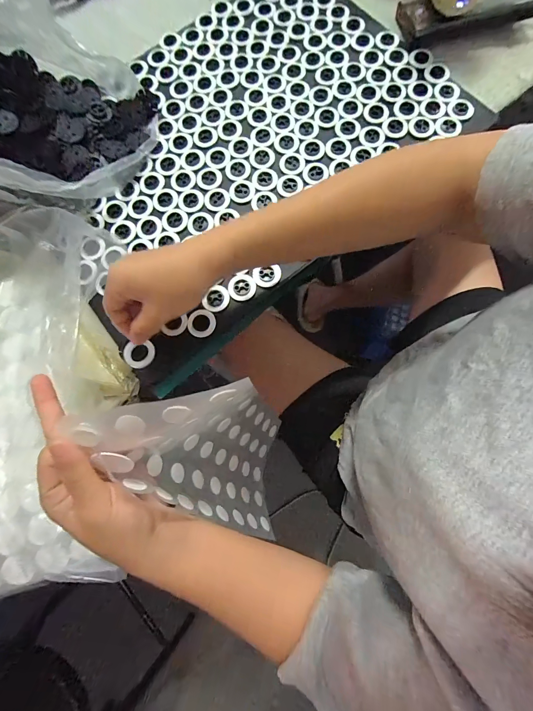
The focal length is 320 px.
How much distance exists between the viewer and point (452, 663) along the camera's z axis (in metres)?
0.163

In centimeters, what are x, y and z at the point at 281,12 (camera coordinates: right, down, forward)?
(1.9, -43.7, 41.1)

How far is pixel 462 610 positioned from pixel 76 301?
1.274 feet

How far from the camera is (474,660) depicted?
153 mm

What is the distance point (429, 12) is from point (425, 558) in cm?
57.6

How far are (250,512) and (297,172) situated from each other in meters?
0.392

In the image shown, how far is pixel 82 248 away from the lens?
33.6cm

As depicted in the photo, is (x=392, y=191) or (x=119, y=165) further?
(x=119, y=165)

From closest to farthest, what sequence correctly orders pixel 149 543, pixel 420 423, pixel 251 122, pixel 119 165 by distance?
pixel 149 543 < pixel 420 423 < pixel 119 165 < pixel 251 122

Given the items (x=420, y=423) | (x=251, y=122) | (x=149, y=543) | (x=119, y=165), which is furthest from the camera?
(x=251, y=122)

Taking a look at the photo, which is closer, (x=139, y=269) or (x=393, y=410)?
(x=139, y=269)

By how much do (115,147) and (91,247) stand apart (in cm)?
12.5

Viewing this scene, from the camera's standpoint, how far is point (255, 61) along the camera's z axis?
39.7 centimetres

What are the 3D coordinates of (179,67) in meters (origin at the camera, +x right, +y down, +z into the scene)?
(-0.106, -0.352, 0.393)

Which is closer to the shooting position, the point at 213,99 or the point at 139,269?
the point at 139,269

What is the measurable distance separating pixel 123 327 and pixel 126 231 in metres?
0.130

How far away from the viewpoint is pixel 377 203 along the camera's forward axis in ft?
0.823

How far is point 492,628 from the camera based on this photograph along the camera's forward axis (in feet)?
0.501

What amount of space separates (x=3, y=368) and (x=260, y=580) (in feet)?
1.031

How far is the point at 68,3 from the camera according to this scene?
0.420 meters

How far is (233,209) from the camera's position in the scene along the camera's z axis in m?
0.350

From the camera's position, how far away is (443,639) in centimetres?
17.1

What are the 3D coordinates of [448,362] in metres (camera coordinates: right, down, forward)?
(0.154, 0.006, 0.272)
